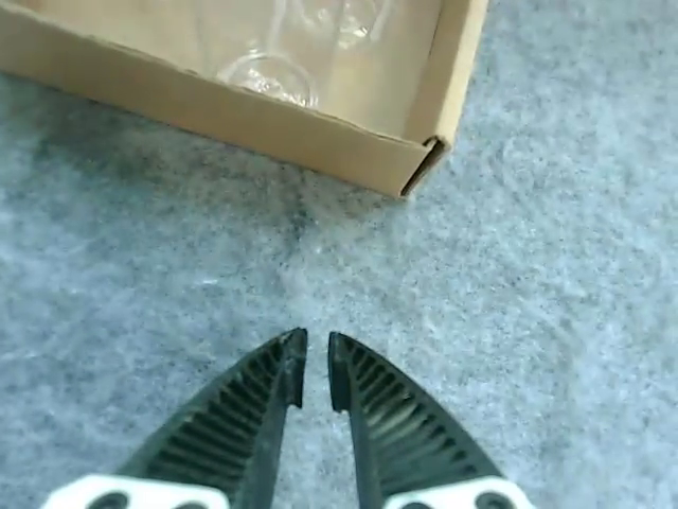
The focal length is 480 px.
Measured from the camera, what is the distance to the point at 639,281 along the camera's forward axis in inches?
6.94

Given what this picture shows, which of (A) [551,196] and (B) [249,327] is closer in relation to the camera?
(B) [249,327]

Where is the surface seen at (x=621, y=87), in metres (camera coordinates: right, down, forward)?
(0.115, -0.071, 0.203)

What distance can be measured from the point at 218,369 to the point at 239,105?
0.252 ft

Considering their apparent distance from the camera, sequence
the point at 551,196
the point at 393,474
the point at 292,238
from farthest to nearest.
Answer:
the point at 551,196
the point at 292,238
the point at 393,474

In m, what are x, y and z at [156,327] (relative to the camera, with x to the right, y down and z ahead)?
(-0.057, 0.021, 0.141)

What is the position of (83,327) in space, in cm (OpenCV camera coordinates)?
(-7.7, 2.1, 13.7)

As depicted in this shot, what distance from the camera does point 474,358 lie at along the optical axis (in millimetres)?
157

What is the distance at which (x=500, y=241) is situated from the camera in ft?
0.559

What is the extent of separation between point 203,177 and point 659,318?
168 mm

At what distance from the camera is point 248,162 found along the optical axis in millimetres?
162

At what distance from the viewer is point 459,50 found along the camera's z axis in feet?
0.459

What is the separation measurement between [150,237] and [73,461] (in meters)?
0.065

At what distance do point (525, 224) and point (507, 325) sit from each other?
1.51 inches

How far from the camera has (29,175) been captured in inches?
5.79

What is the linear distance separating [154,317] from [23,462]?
0.049 metres

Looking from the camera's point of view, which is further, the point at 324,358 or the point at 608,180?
the point at 608,180

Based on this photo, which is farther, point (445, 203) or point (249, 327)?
point (445, 203)

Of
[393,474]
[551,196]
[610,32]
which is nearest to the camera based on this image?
[393,474]

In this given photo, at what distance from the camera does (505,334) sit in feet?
0.528

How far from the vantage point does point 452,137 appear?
13.2cm

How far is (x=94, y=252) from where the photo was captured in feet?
0.473

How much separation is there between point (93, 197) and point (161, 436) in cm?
9.2
